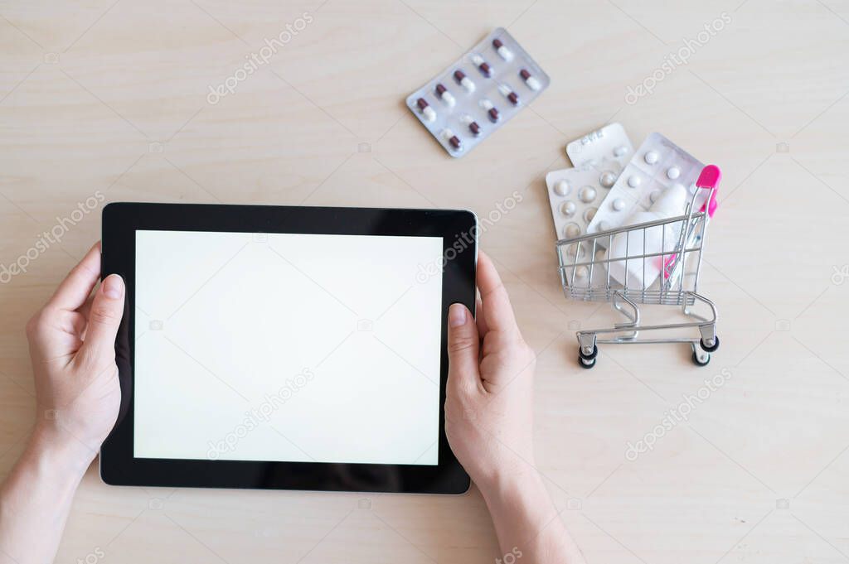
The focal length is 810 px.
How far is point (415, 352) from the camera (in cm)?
51.5
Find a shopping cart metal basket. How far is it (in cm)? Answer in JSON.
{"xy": [647, 277], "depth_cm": 52.0}
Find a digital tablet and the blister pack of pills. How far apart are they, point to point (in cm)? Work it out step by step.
Digital tablet: pixel (286, 345), depth ≈ 51.6 cm
Blister pack of pills: pixel (478, 94), depth ≈ 56.8 cm
Difference in the image plane ≈ 21.2 cm
Depth difference = 56.8 − 51.6 = 5.2 cm
Straight-line distance = √(difference in the image plane² + depth difference²) = √(21.2² + 5.2²) = 21.8 cm
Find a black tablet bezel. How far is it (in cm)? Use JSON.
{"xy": [283, 223], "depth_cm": 51.1}
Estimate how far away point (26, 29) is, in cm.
56.9
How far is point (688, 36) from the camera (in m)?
0.569
